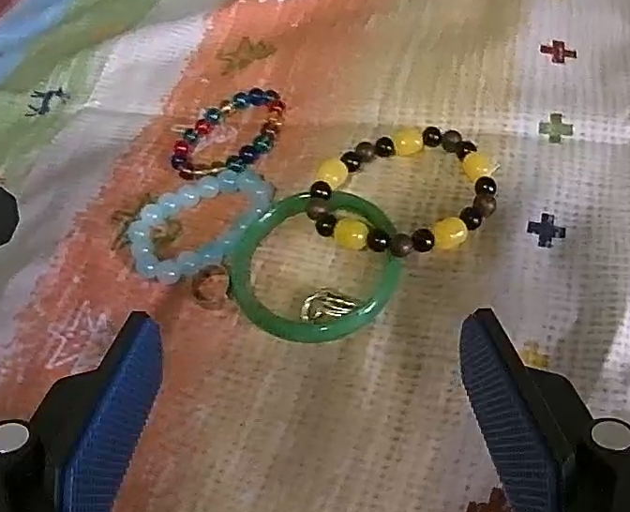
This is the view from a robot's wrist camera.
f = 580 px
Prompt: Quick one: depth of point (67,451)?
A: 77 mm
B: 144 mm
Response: A

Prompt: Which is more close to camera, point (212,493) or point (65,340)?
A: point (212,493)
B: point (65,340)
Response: A

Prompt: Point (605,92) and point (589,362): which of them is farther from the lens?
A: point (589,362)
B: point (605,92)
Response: B

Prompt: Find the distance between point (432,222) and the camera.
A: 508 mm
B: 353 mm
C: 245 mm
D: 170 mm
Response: C

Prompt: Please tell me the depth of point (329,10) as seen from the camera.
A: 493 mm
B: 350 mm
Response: B

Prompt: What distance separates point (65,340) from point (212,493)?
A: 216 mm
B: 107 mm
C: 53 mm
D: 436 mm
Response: B

